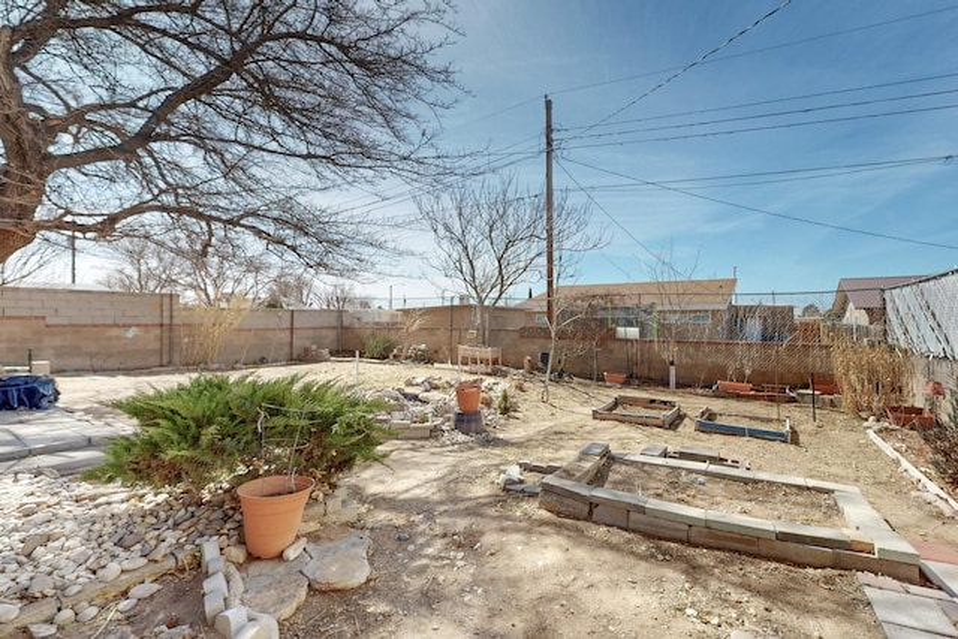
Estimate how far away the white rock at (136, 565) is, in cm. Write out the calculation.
Edges: (121, 566), (148, 560)
Actual size ~ 15.6 cm
Size in pixels = sqrt((148 - 121)**2 + (566 - 560)**2) = 28 px
Focal length ~ 420 px
Distance = focal length * actual size / size in pixels = 420 * 15.6 / 28 = 234.0 cm
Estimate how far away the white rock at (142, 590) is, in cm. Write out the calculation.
Edges: (127, 595), (161, 587)
Actual size ~ 18.4 cm
Size in pixels = sqrt((161 - 127)**2 + (595 - 587)**2) = 35 px
Distance = focal length * actual size / size in pixels = 420 * 18.4 / 35 = 220.8 cm
